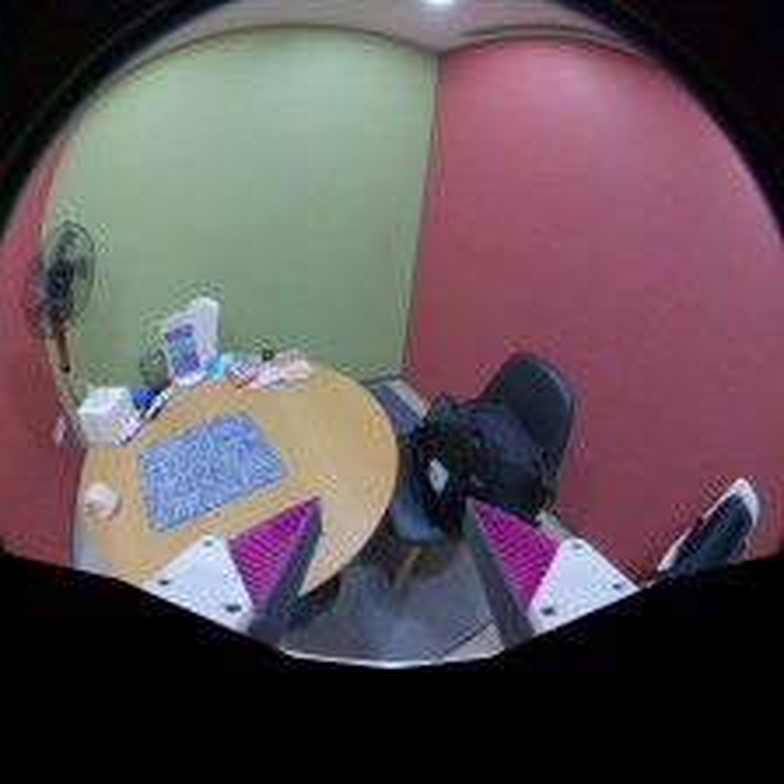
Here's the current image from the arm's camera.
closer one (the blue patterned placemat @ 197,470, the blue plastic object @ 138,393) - the blue patterned placemat
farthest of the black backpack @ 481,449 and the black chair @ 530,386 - the black chair
